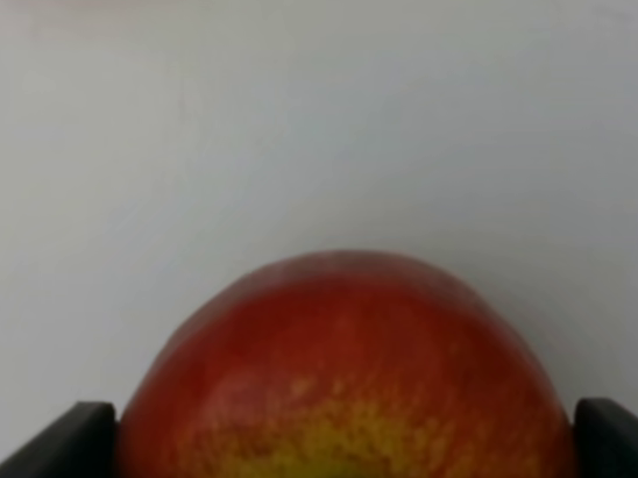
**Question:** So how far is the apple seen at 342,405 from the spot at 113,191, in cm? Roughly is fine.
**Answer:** 10 centimeters

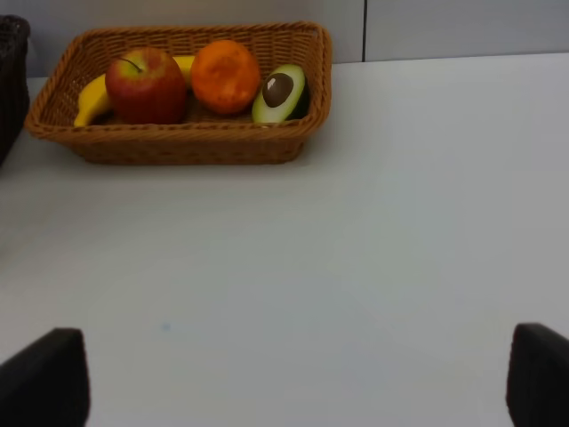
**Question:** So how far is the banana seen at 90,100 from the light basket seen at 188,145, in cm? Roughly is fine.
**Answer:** 13 centimeters

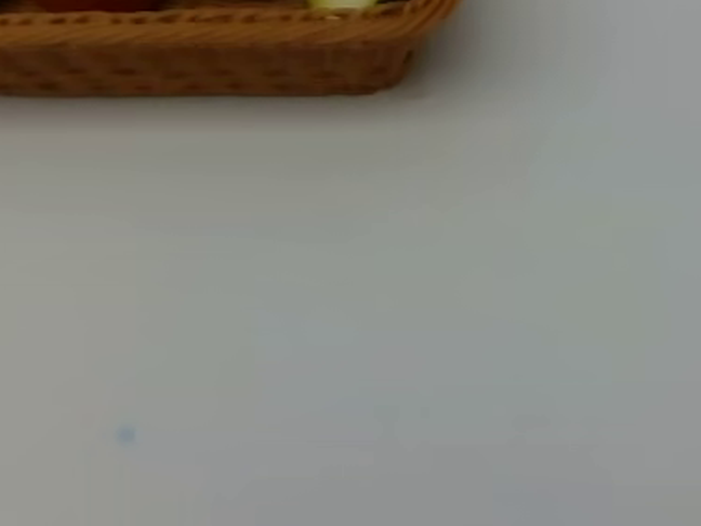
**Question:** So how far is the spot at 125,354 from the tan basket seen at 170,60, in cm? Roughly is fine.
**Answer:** 14 centimeters

